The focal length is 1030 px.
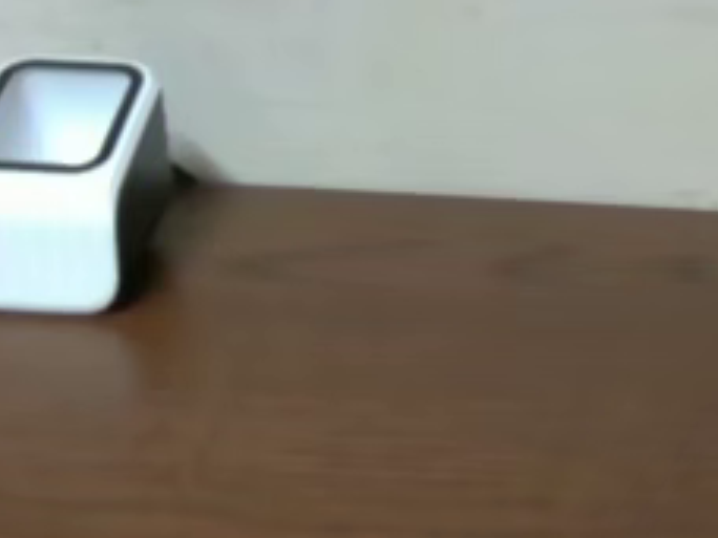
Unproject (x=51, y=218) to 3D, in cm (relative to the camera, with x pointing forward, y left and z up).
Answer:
(46.3, 12.9, 2.0)

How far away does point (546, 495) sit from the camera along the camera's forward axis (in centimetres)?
36.8

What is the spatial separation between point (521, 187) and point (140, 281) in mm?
218

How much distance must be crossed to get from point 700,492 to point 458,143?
0.277 metres

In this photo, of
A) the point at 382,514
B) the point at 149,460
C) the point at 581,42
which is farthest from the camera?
the point at 581,42

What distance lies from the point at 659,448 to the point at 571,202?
23.1 cm

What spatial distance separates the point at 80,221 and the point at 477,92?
226mm

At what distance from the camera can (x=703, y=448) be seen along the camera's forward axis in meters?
0.389

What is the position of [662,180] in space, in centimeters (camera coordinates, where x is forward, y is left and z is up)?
(57.7, -17.6, 5.1)

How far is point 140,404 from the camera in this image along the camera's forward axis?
0.428 metres

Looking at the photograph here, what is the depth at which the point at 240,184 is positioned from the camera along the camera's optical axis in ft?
2.038

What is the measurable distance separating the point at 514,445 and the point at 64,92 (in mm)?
275

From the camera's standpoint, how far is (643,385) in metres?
0.429

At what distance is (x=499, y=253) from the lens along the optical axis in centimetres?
54.2

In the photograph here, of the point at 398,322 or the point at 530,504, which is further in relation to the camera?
the point at 398,322

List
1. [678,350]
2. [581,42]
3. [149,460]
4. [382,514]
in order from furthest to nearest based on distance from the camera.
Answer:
[581,42] > [678,350] > [149,460] > [382,514]

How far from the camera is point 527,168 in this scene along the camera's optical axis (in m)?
0.585

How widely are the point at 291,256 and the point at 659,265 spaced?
0.194 m

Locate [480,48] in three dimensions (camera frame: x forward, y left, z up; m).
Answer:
(0.557, -0.067, 0.118)

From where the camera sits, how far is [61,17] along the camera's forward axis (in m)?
0.587

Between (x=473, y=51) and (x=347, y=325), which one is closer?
(x=347, y=325)

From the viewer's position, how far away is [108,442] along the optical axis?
1.334 feet

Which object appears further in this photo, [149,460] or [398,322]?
[398,322]
